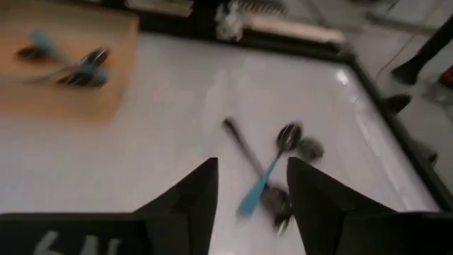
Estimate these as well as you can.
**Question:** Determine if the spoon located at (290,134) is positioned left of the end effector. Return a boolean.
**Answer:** False

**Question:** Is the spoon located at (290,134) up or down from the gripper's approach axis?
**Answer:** down

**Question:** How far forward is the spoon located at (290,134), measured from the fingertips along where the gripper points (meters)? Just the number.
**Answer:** 0.235

